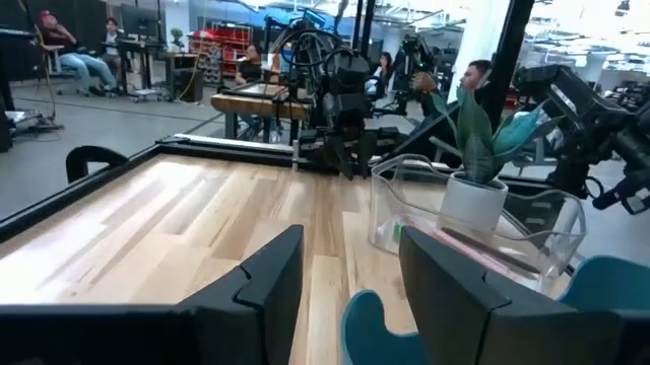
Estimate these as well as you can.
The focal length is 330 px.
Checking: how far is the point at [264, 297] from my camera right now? 6.1 centimeters
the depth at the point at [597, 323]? 3.9 centimeters
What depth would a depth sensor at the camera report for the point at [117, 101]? 506.7 centimeters
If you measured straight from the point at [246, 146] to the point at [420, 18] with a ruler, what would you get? 432.9 centimeters
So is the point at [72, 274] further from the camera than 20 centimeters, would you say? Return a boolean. True
